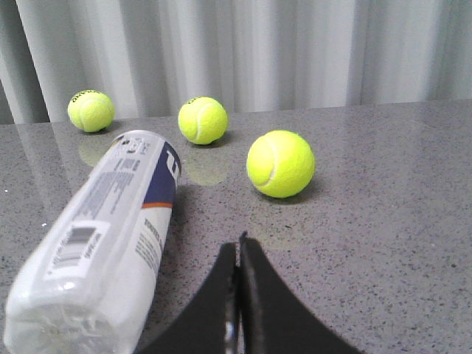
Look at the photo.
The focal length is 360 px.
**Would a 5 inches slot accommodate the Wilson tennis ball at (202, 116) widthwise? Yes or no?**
yes

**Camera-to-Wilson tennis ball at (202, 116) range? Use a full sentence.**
Seen from the camera, the Wilson tennis ball at (202, 116) lies at a depth of 18.2 inches.

